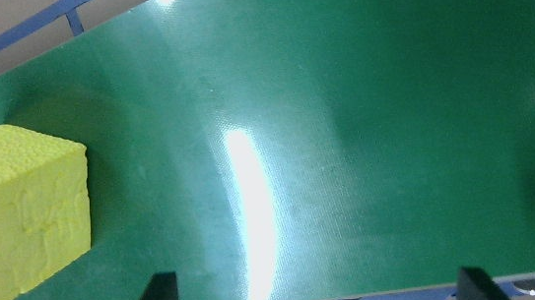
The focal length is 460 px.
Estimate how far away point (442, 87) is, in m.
0.16
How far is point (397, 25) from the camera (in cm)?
16.5
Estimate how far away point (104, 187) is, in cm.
23.4
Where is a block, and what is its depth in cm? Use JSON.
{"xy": [26, 196], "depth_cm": 20.5}
